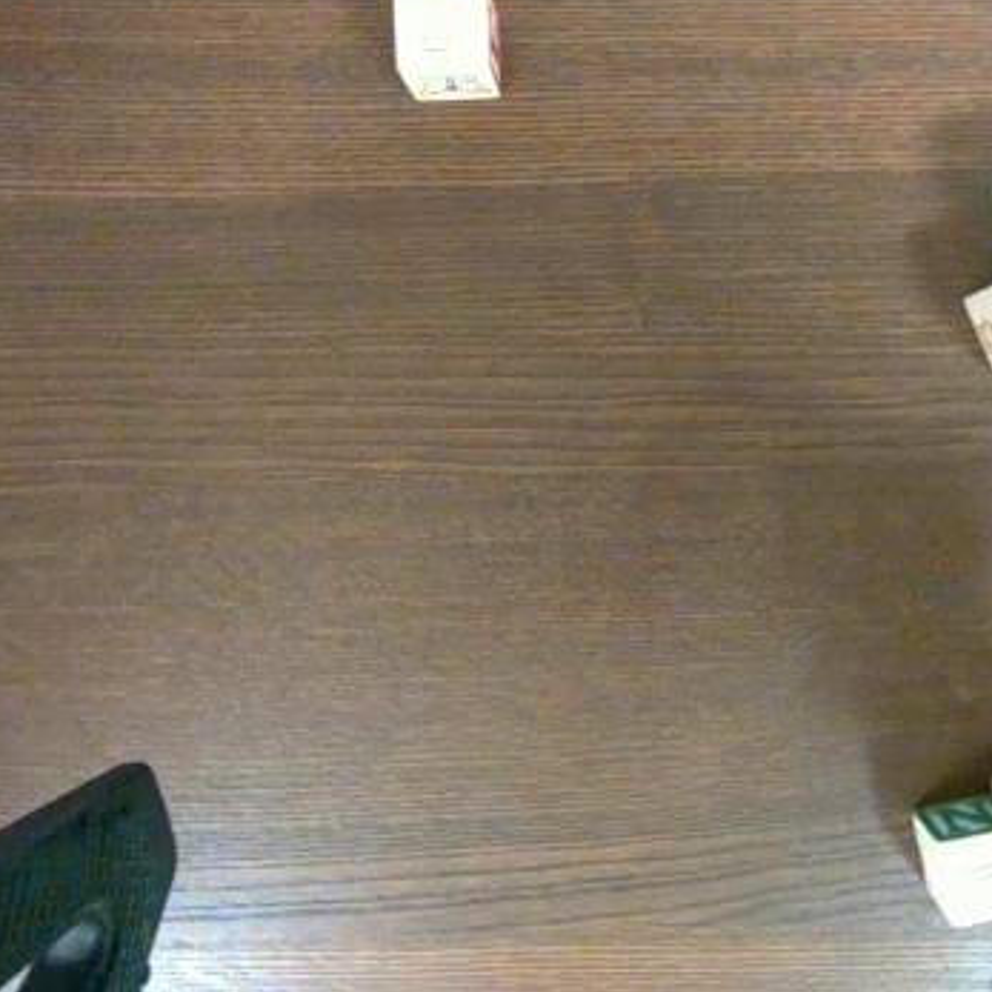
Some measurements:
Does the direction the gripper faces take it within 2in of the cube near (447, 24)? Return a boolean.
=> false
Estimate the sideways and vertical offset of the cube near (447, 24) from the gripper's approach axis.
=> 2.4in left, 2.9in up
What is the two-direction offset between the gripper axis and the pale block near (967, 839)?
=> 4.5in right, 6.8in down
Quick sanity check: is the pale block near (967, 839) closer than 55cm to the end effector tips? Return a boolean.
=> true
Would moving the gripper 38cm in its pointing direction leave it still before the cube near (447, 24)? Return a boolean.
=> false
